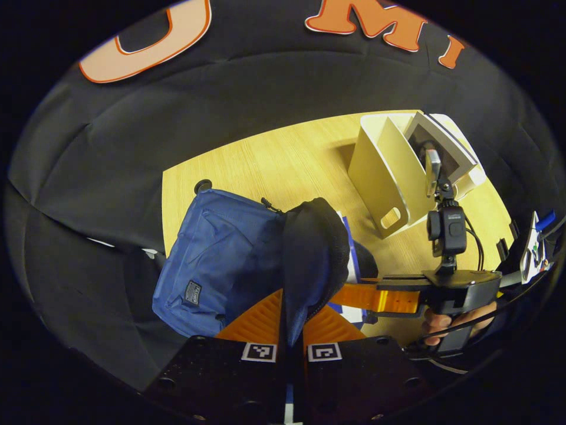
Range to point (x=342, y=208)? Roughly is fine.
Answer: approximately 17 in
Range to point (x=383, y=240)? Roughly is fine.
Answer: approximately 15 in
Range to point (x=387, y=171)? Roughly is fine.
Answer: approximately 10 in
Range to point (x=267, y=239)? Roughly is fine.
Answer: approximately 13 in
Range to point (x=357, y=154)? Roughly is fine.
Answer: approximately 14 in
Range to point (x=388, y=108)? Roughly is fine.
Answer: approximately 21 in
